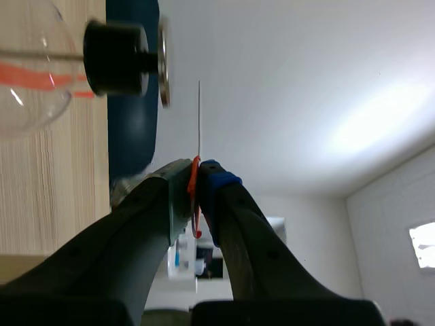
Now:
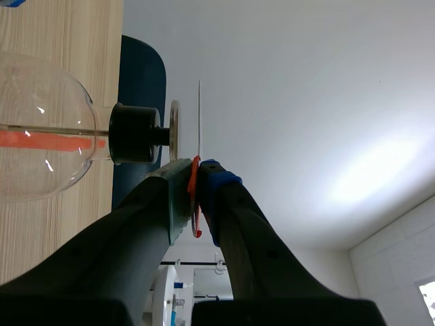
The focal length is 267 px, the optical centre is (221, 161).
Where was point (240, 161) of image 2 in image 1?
[240, 111]
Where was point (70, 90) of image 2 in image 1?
[31, 2]
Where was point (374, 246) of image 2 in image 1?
[370, 194]
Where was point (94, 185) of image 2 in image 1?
[87, 132]
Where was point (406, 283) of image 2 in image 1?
[398, 228]
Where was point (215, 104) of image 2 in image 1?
[214, 48]
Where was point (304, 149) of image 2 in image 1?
[307, 96]
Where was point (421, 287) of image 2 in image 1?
[410, 231]
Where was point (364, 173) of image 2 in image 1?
[367, 122]
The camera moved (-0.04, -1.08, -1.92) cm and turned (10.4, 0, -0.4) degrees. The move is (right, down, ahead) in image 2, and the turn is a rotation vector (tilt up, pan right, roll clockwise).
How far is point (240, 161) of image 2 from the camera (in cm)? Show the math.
In image 1: (240, 111)
Lens distortion: small
Without the rotation = (240, 111) rotated by (-10.4, 0, 0.4) degrees = (240, 160)
Parallax in y = 160 - 161 = -1 px, too small to triangulate
Depth by eye: about 146.9 cm
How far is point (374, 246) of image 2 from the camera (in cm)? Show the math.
In image 1: (370, 194)
Lens distortion: small
Without the rotation = (370, 194) rotated by (-10.4, 0, 0.4) degrees = (376, 246)
Parallax in x = 376 - 374 = 2 px, too small to triangulate
Depth by eye: about 222.4 cm
